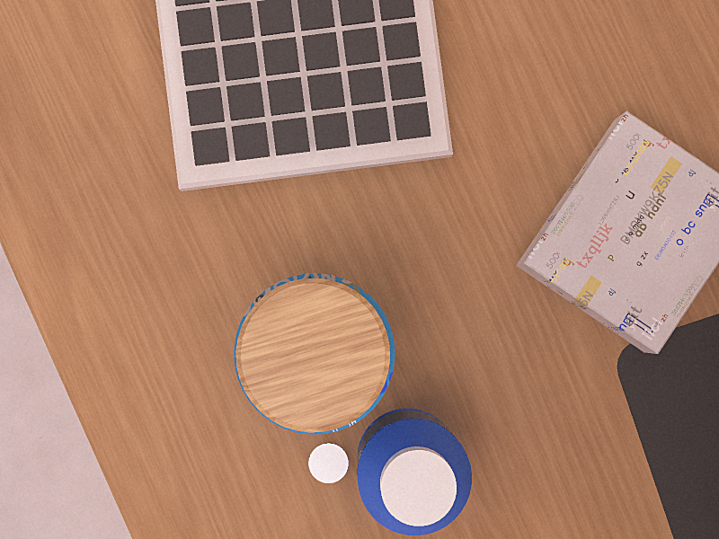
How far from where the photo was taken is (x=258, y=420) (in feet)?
1.899

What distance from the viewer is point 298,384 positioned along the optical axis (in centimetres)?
45.0

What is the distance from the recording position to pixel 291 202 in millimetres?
583

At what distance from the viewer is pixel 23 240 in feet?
1.907

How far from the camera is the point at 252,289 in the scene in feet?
1.907

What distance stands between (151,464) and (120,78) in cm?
18.6

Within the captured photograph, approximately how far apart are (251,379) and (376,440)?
0.268ft

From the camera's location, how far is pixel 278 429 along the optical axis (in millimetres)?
579

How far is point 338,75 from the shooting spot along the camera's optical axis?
56.8 centimetres

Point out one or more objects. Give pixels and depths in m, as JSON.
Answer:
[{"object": "jar", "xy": [314, 353], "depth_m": 0.451}, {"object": "coin", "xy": [328, 463], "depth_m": 0.576}]

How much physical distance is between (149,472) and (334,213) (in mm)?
151

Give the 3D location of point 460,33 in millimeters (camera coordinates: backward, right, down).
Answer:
(-587, 49, -114)

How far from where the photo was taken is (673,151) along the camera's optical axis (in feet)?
1.824

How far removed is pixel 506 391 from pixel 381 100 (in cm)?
15.0

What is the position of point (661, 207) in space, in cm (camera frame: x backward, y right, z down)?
(-55.5, 13.8, -2.8)
